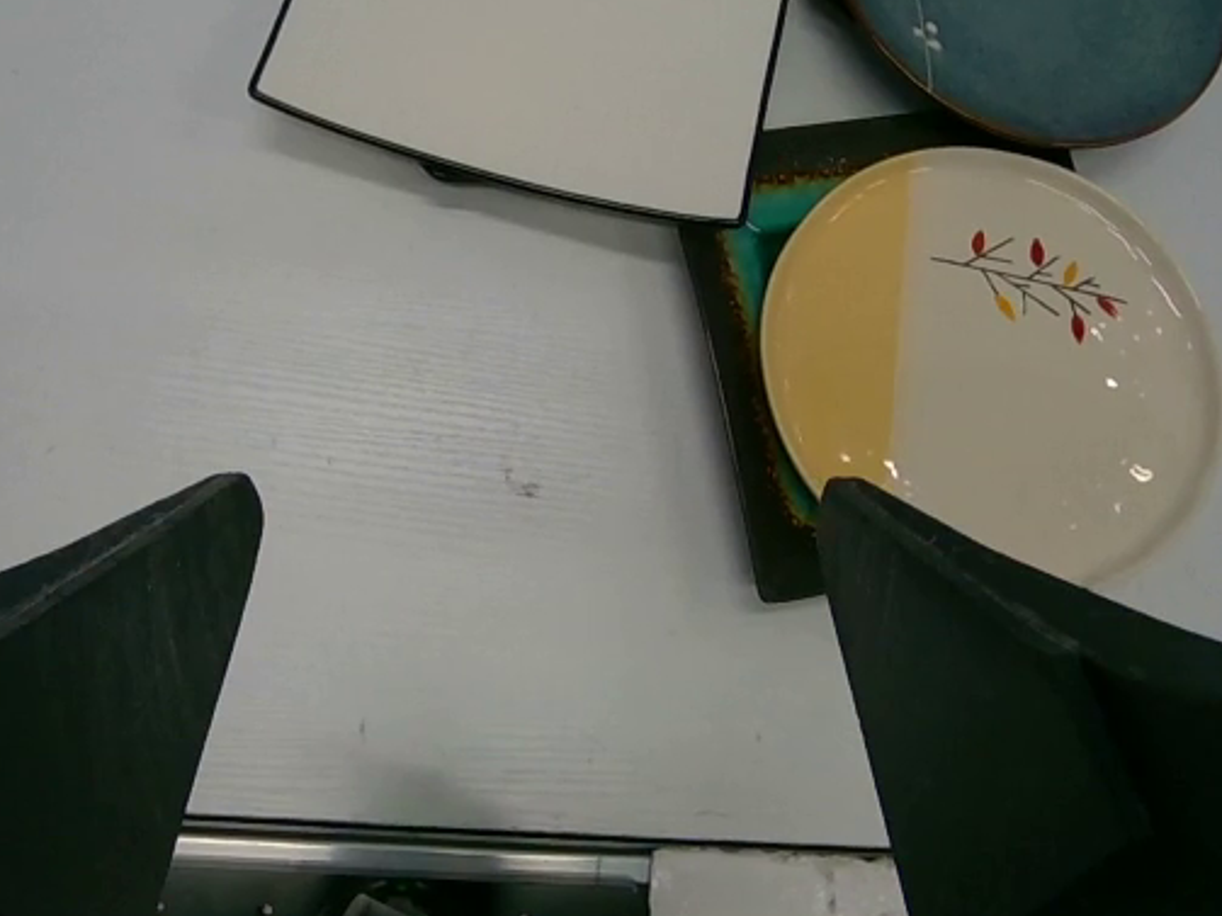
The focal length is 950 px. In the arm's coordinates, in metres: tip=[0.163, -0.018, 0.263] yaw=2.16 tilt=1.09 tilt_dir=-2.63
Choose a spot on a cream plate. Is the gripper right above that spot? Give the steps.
Cream plate: at (985, 343)
Going straight down, the gripper lands at: (464, 548)
Error right in the image ~ 0.240 m
Error up in the image ~ 0.097 m
Image right, in the arm's axes = (cos(yaw), sin(yaw)) = (cos(2.16), sin(2.16)) = (-0.556, 0.831)
Image up, in the arm's axes = (-sin(yaw), cos(yaw)) = (-0.831, -0.556)
Move = error right * image right + error up * image up = 0.240 * (-0.556, 0.831) + 0.097 * (-0.831, -0.556) = (-0.214, 0.146) m
Target = tip + move = (0.163, -0.018) + (-0.214, 0.146) = (-0.051, 0.128) m
Distance to move = sqrt((-0.214)**2 + 0.146**2) = 0.259 m
Lined up (within 0.02 m)? 0.259 >= 0.02, so no
